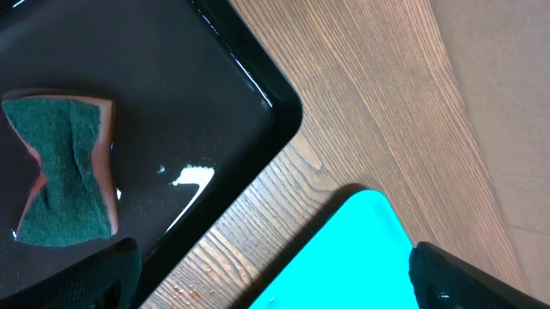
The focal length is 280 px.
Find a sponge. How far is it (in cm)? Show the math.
Position in the image: (62, 124)
Edges: (57, 95), (63, 245)
Size in the image = sqrt((63 - 57)^2 + (245 - 95)^2) = 150 px
True size: about 9.0 cm
Distance from the camera = focal length * true size / size in the image = 280 * 9.0 / 150 = 16.8 cm
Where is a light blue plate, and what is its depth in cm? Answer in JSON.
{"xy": [346, 273], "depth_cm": 33.4}
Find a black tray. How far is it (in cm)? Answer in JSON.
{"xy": [167, 56], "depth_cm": 20.9}
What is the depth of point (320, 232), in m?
0.29
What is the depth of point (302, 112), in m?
0.23
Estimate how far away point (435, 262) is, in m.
0.08
